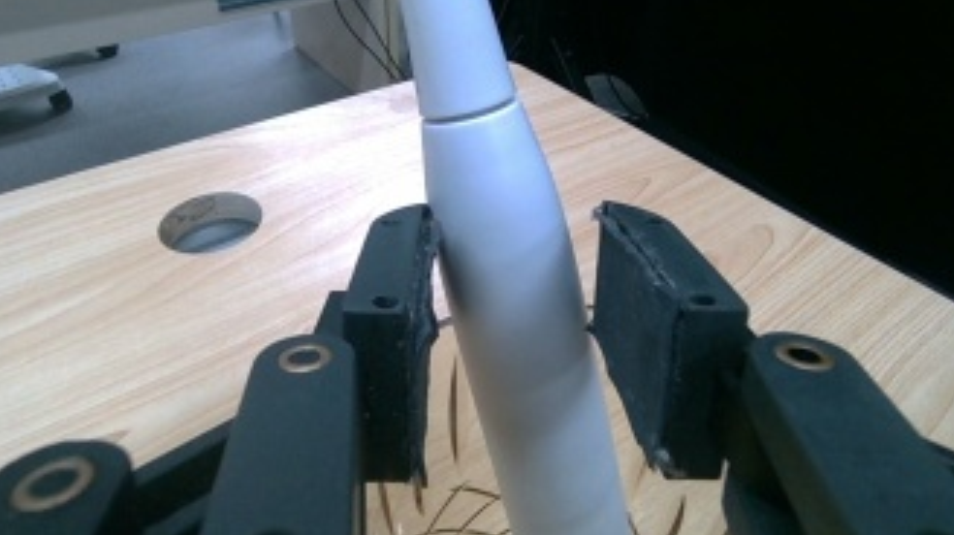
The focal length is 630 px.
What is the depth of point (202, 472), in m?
0.07
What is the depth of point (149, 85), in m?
1.74
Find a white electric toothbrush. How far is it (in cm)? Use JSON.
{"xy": [507, 257], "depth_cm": 9.4}
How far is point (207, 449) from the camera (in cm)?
6.5
